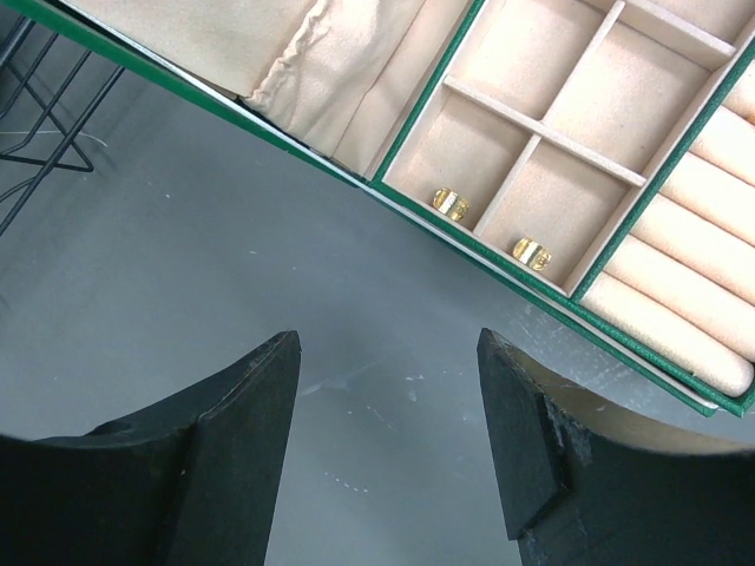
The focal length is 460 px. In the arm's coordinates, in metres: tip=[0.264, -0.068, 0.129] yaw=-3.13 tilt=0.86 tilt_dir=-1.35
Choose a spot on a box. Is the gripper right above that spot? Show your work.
Box: pixel (583, 124)
Spot straight below the gripper: (436, 310)
Offset right in the picture ≈ 0.068 m
Offset up in the picture ≈ 0.081 m
Picture right, in the arm's axes = (cos(yaw), sin(yaw)) = (cos(-3.13), sin(-3.13)) = (-1.000, -0.012)
Picture up, in the arm's axes = (-sin(yaw), cos(yaw)) = (0.012, -1.000)
Move = offset right × picture right + offset up × picture up = 0.068 × (-1.000, -0.012) + 0.081 × (0.012, -1.000) = (-0.067, -0.082) m
Target = tip + move = (0.264, -0.068) + (-0.067, -0.082) = (0.197, -0.150) m
Distance to move = √((-0.067)² + (-0.082)²) = 0.106 m
Lined up (within 0.02 m)? 0.106 ≥ 0.02, so no
